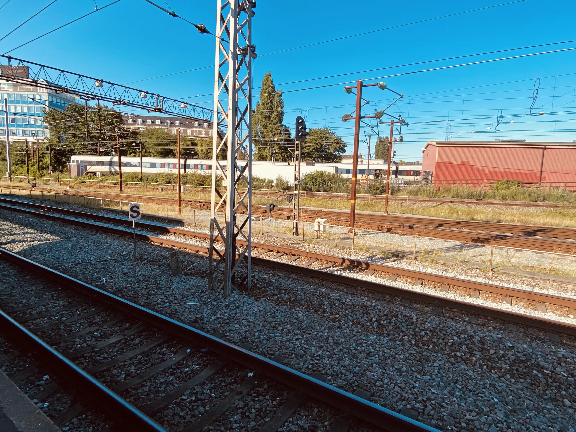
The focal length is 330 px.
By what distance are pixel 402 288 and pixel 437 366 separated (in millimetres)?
3025

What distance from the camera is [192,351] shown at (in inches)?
198

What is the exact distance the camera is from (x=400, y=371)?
4625 mm

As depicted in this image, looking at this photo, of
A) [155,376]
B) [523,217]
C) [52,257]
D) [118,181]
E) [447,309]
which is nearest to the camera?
[155,376]

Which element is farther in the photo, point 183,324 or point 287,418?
point 183,324

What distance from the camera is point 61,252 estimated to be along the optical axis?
427 inches

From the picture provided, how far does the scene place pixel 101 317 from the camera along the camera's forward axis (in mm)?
6195

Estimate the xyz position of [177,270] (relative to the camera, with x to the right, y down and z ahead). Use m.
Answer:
(-2.91, 1.43, 8.95)

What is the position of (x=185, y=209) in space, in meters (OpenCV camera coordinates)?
(-6.28, -0.44, 20.75)

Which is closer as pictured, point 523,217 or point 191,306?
point 191,306

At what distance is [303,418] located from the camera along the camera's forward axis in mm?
3715

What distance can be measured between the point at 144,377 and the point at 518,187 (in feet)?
136

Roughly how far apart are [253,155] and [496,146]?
1615 inches

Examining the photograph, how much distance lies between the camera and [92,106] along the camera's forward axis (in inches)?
1853

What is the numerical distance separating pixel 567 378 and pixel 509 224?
15.6 m

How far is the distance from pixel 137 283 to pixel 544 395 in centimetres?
787

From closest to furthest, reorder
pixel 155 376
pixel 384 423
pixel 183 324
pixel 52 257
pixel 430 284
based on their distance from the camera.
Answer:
pixel 384 423
pixel 155 376
pixel 183 324
pixel 430 284
pixel 52 257

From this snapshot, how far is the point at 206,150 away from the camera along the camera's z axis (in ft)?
192

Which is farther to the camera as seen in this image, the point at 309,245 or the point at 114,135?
the point at 114,135

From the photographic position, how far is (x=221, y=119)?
293 inches

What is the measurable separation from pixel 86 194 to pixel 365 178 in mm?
29280

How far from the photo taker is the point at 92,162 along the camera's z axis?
59.0 metres

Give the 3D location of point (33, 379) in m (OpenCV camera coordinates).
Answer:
(-3.23, 2.07, 4.37)
